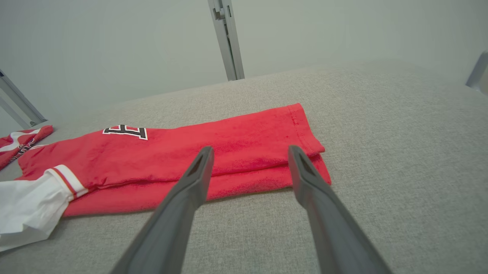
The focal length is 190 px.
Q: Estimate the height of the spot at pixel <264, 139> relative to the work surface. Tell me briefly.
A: It's 2.2 cm up.
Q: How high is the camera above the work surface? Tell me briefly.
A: It's 17.9 cm up.
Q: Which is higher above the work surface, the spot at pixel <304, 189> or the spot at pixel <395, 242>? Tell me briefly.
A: The spot at pixel <304, 189> is higher.
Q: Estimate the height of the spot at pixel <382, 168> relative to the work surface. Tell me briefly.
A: It's 0.0 cm up.
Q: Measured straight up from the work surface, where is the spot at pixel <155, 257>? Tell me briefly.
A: It's 12.3 cm up.
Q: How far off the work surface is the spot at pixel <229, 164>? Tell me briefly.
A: Its height is 2.0 cm.
